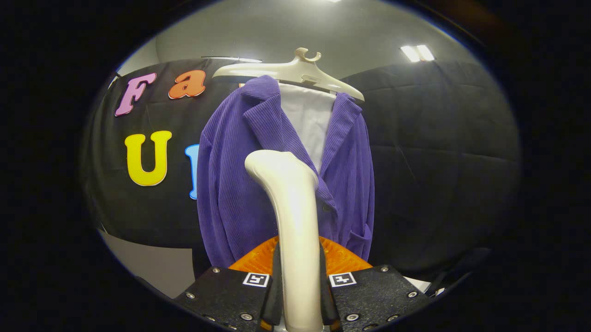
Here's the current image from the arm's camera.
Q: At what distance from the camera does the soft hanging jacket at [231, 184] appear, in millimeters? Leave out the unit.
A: 211
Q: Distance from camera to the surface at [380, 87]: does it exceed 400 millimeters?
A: Yes.
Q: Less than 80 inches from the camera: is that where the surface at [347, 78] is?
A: Yes.
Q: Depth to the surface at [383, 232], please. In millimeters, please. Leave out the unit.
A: 684
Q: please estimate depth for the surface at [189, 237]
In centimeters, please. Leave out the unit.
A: 59
